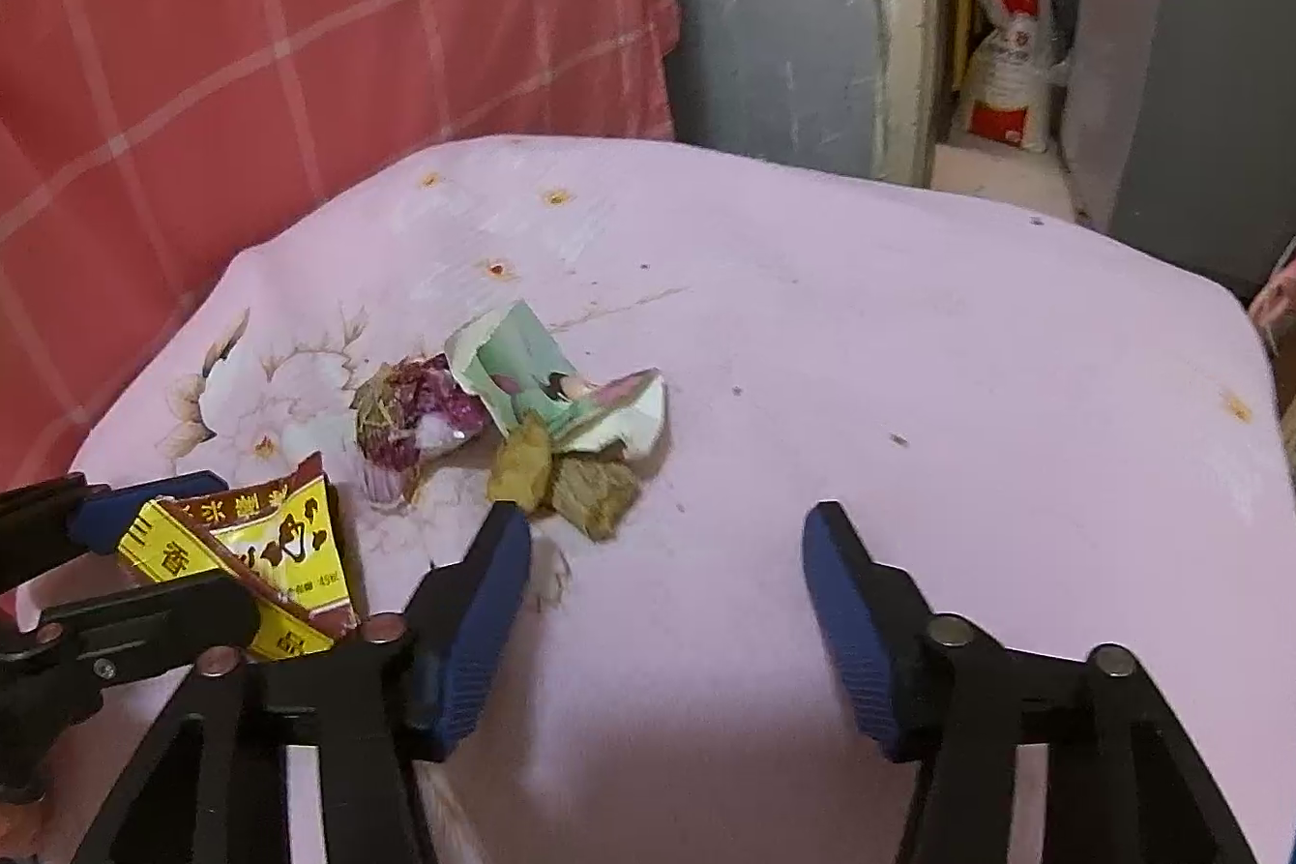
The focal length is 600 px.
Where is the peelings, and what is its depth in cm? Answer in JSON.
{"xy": [568, 472], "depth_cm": 13.6}
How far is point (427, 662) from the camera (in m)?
0.072
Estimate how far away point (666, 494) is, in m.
0.136
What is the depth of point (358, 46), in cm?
27.7
